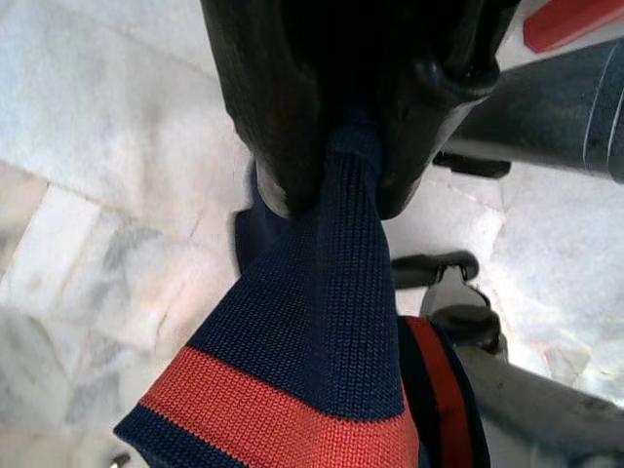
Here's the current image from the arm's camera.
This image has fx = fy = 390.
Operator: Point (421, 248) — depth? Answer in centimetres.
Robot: About 74.2 cm
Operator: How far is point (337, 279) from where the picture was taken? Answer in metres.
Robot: About 0.070 m
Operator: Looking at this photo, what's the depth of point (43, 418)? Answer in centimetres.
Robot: About 84.9 cm
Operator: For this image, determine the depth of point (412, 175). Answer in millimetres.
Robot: About 75 mm
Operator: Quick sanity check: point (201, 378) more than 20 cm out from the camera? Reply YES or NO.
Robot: NO
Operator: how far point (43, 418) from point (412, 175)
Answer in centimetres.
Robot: About 106.4 cm
